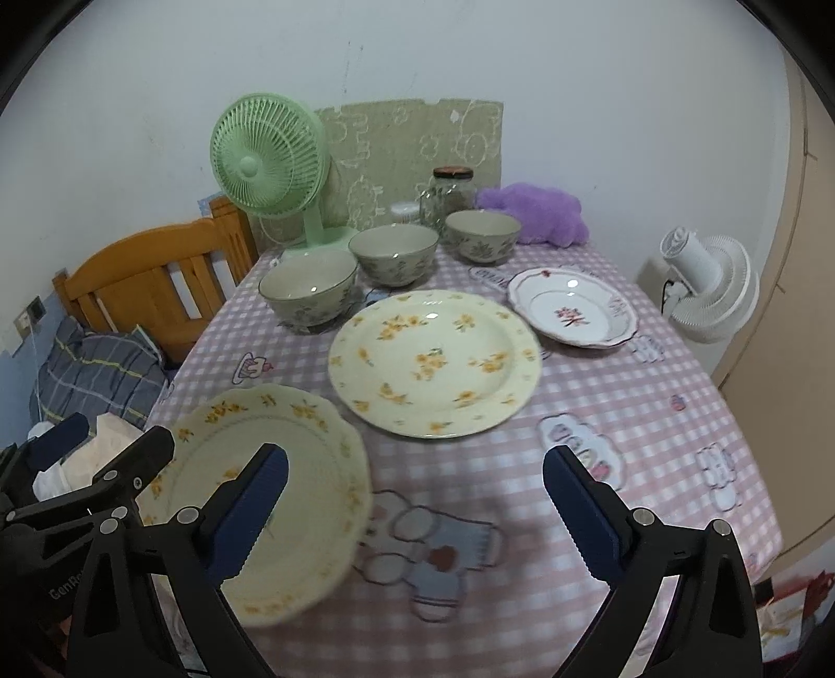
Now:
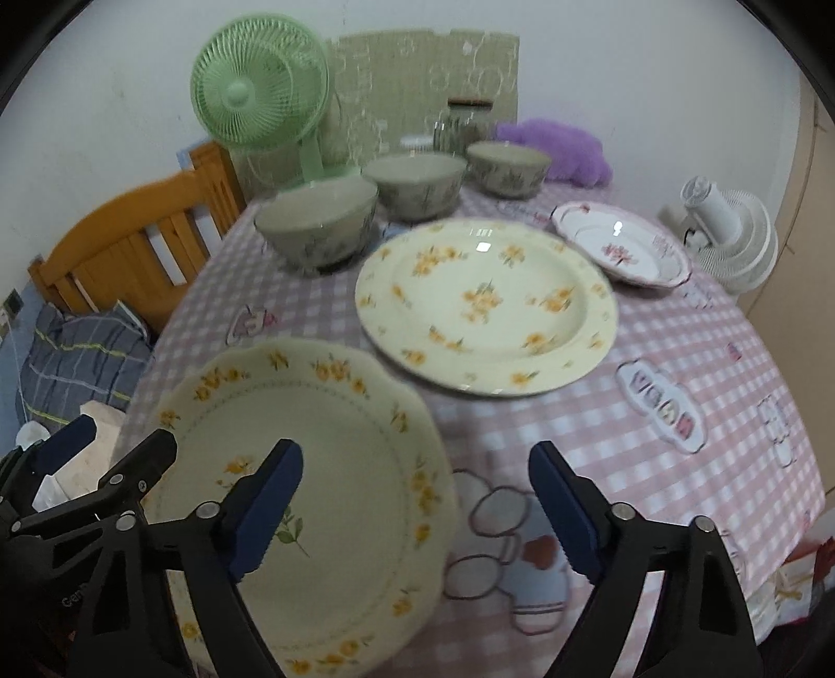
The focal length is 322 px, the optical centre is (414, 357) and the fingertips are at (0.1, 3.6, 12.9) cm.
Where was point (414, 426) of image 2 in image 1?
[353, 455]
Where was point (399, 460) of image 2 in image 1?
[341, 478]
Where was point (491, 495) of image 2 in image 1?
[409, 511]
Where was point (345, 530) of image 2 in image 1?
[300, 523]
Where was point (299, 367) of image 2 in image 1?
[283, 407]
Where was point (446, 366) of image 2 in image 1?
[383, 414]
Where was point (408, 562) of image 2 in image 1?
[336, 546]
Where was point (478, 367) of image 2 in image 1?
[407, 416]
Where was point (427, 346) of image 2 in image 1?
[374, 398]
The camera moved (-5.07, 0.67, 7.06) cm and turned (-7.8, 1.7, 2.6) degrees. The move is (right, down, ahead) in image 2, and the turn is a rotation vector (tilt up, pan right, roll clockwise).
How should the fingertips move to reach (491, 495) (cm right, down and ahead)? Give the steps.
Match in image 1: (409, 511)
Lens distortion: too large to triangulate
Depth by eye ≈ 17.0 cm
Right of the camera ≈ 4.4 cm
Down from the camera ≈ 7.9 cm
From the fingertips = (right, down, depth) - fingertips = (4.4, 7.9, 17.0) - (0.1, 3.6, 12.9) = (4.3, 4.3, 4.1) cm
Between the fingers? no
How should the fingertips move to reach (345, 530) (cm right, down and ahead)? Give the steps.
Match in image 1: (300, 523)
Lens distortion: too large to triangulate
Depth by eye ≈ 15.5 cm
Right of the camera ≈ -3.8 cm
Down from the camera ≈ 9.5 cm
From the fingertips = (right, down, depth) - fingertips = (-3.8, 9.5, 15.5) - (0.1, 3.6, 12.9) = (-3.9, 5.9, 2.6) cm
Between the fingers? no
